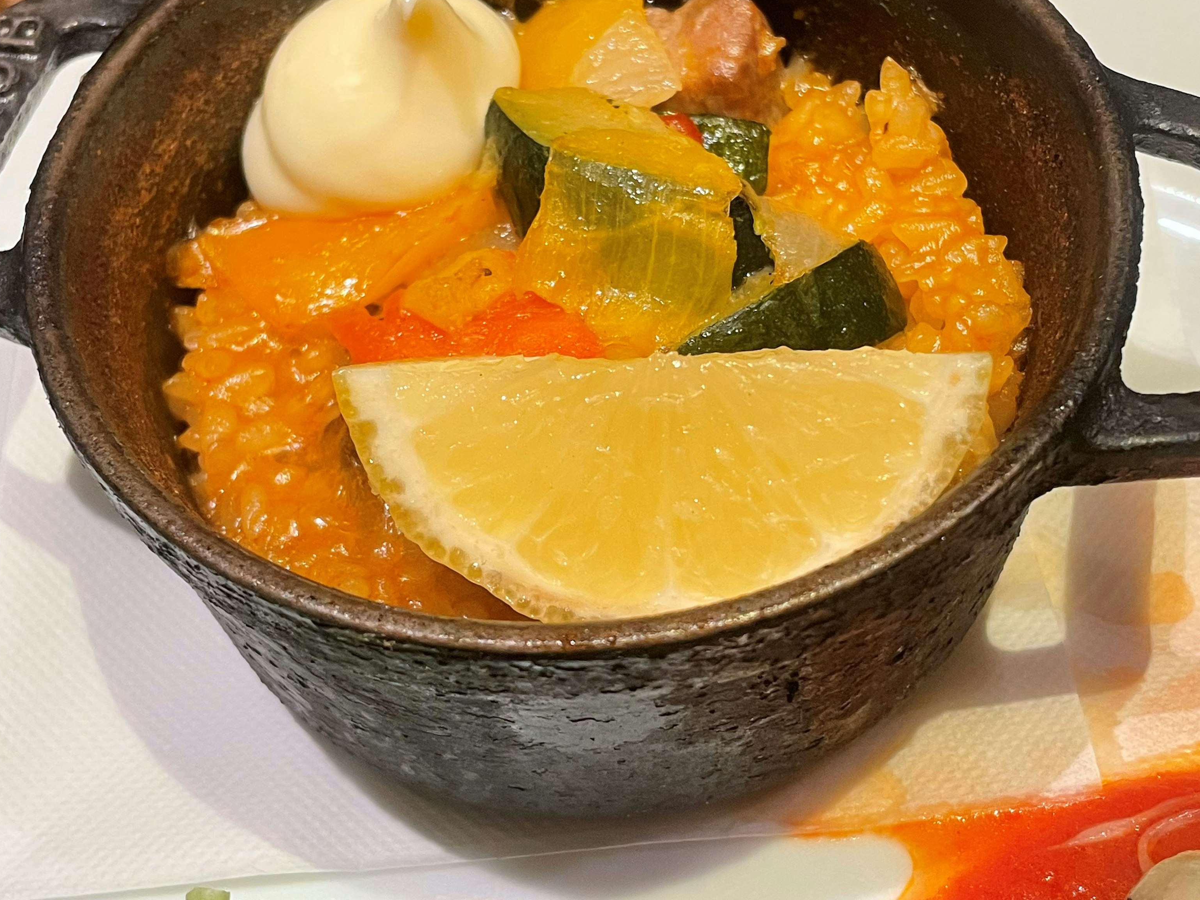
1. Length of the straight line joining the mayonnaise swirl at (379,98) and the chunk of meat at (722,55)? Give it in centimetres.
4.0cm
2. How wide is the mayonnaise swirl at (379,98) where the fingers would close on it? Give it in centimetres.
3.2cm
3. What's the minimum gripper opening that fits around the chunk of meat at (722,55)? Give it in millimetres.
17mm
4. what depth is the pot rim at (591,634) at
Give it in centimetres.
15.0cm
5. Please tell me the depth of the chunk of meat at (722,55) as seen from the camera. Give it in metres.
0.208m
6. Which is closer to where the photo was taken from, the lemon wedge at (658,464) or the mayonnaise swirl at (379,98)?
the lemon wedge
